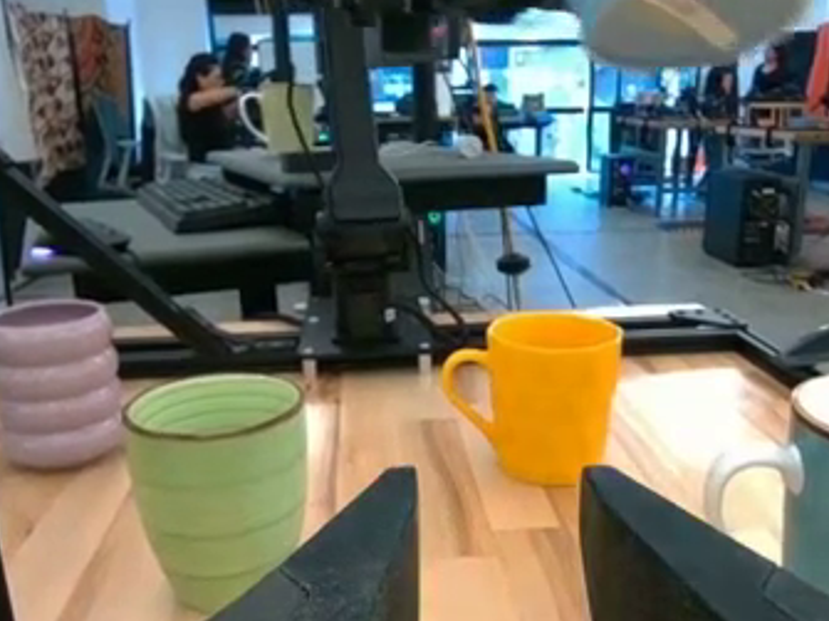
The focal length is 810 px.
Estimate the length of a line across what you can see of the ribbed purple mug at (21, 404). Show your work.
True size: about 11.6 cm
Opposite edges: (9, 310), (29, 467)
Size in pixels = sqrt((29 - 9)^2 + (467 - 310)^2) = 158 px
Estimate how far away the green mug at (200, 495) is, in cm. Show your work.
True size: about 7.9 cm
Opposite edges: (138, 500), (306, 487)
Size in pixels = sqrt((306 - 138)^2 + (500 - 487)^2) = 169 px
Distance = focal length * true size / size in pixels = 810 * 7.9 / 169 = 37.9 cm
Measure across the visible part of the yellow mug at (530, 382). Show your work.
True size: about 11.3 cm
Opposite edges: (524, 477), (535, 315)
Size in pixels = sqrt((535 - 524)^2 + (477 - 315)^2) = 162 px
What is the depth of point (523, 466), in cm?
53.8
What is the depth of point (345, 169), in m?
0.715
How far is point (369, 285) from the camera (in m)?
0.759
